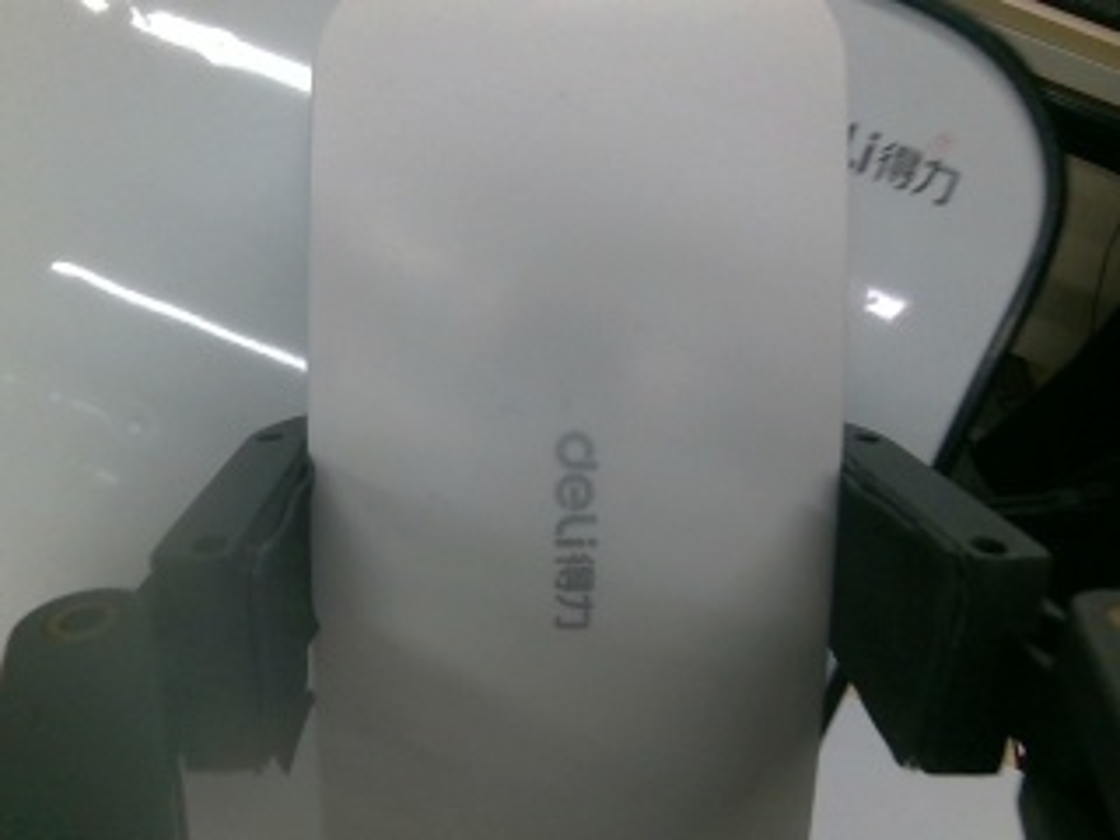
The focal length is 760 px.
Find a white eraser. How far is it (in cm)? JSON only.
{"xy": [572, 264], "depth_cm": 8.3}
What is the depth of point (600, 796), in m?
0.089
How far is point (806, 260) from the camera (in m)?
0.084
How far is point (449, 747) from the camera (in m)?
0.088
